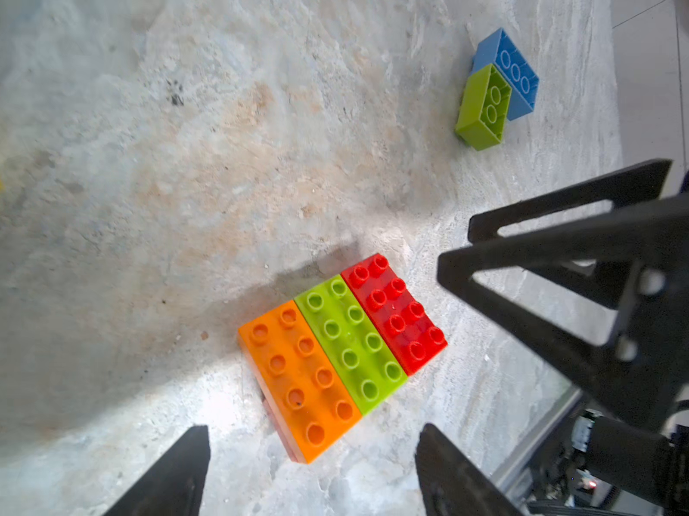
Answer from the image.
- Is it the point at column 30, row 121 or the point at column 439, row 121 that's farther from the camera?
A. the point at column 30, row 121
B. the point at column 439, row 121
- B
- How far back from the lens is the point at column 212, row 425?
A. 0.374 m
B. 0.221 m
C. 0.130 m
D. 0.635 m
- C
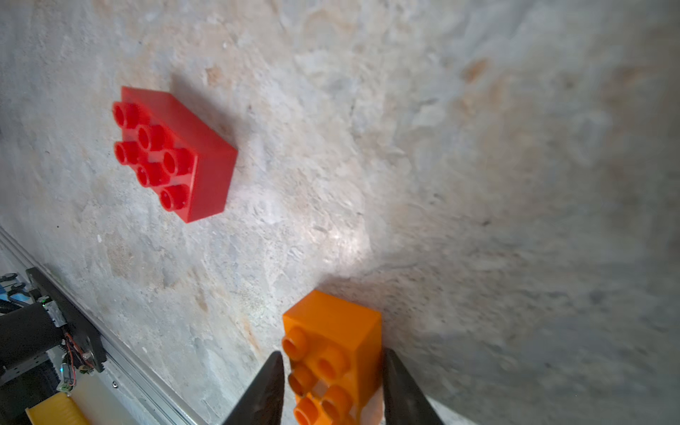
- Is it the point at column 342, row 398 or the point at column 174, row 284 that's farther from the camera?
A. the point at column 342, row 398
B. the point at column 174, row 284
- B
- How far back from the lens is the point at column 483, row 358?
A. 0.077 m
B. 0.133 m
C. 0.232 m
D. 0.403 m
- A
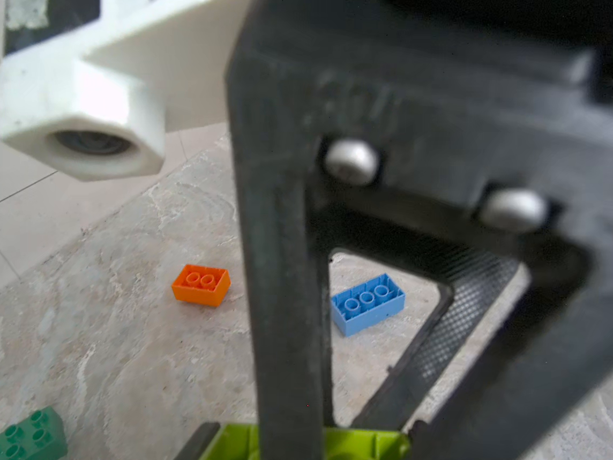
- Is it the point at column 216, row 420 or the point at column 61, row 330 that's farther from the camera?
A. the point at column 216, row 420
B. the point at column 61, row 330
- B
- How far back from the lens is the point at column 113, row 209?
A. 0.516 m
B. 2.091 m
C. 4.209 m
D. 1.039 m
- A
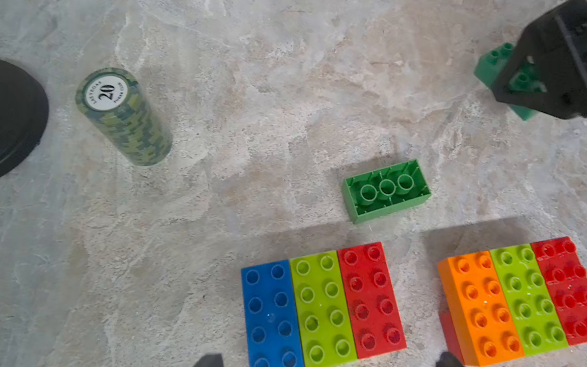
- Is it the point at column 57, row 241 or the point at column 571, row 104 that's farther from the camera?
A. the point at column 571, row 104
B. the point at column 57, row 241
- B
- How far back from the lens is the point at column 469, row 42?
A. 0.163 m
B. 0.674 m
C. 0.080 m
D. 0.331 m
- D
